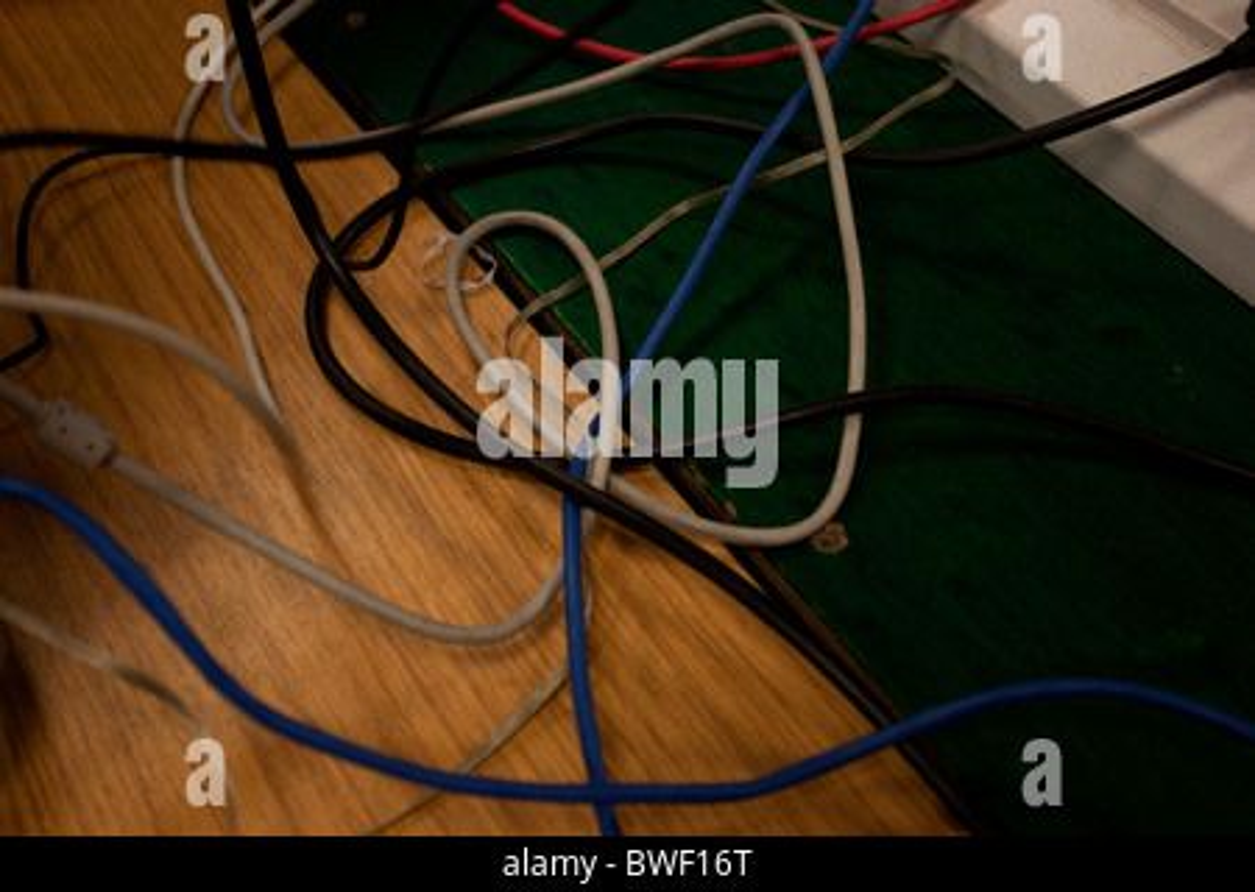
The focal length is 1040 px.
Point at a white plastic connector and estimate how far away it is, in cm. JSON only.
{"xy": [76, 433], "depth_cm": 41.0}
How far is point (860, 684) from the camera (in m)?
0.47
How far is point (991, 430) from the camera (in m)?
0.54
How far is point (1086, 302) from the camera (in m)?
0.59
